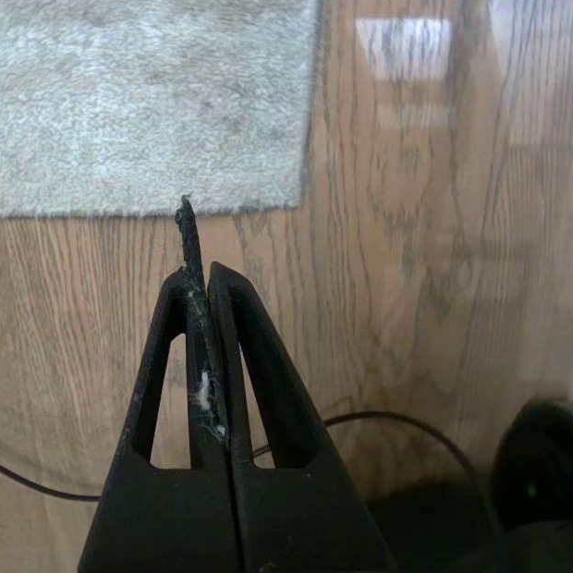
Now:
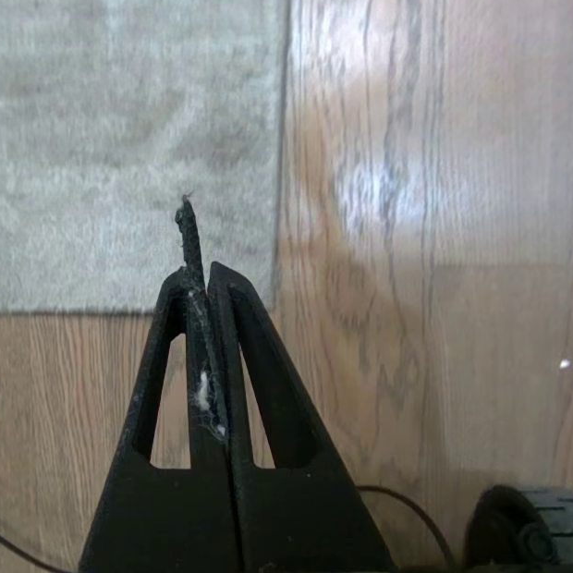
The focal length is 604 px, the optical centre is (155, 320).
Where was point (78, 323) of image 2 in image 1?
[63, 227]
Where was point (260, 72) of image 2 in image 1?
out of view
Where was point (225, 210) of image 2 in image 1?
[245, 82]
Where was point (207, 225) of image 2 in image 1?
[221, 103]
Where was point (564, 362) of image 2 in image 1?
out of view
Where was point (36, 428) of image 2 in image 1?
[24, 345]
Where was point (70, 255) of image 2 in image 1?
[47, 145]
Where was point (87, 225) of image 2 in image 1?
[65, 104]
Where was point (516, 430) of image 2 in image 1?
out of view
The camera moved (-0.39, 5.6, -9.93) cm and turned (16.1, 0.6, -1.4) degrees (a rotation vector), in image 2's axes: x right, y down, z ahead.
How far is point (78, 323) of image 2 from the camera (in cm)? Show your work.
In image 1: (63, 227)
Lens distortion: small
Without the rotation = (63, 227) rotated by (-16.1, -0.6, 1.4) degrees = (57, 396)
Shift in y = 396 - 323 = 73 px
Pixels from centre = 396 - 320 = 76 px
Depth = (focal length * move down - pixels from centre * move ahead) / shift = (604 * 5.6 - 76 * (-9.93)) / 73 = (3382.4 - (-754.68)) / 73 = 4137.08 / 73 = 56.7 cm
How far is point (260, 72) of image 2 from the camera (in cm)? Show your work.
In image 1: out of view, so can't triangulate
Depth by eye ~ 52.0 cm
